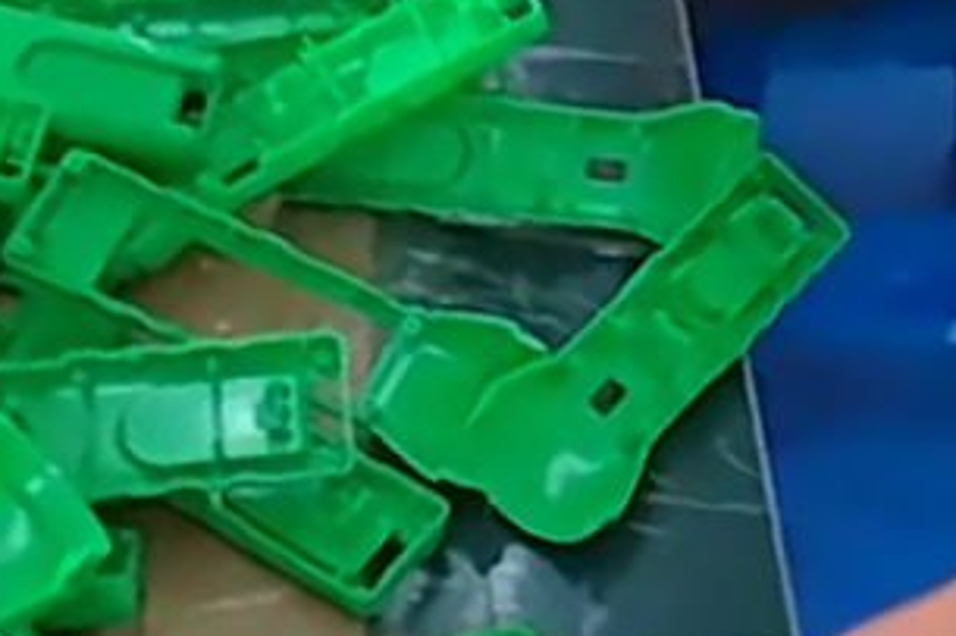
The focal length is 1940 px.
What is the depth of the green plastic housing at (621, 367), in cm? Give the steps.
Edges: (768, 152), (485, 500)
Physical size ≈ 14.3 cm
Apparent size = √((768 - 485)² + (500 - 152)²) = 449 px
Depth = focal length × physical size / apparent size = 1940 × 14.3 / 449 = 61.8 cm
